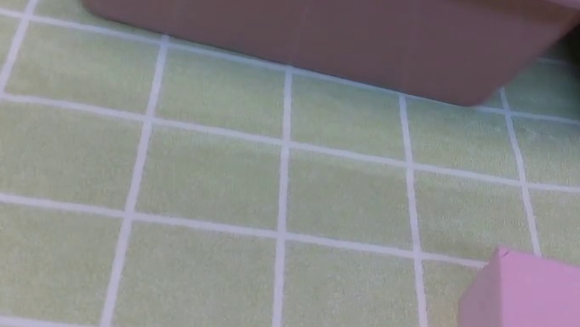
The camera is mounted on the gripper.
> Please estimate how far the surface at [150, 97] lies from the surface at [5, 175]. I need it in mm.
About 55 millimeters.
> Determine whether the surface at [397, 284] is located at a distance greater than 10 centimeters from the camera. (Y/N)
Y
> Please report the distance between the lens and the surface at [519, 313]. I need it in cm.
It's 21.7 centimeters away.
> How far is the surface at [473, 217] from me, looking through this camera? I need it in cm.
Looks like 27.6 centimeters.
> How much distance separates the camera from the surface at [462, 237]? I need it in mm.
The depth is 270 millimeters.
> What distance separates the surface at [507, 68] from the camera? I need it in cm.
The surface at [507, 68] sits about 28.2 centimeters away.
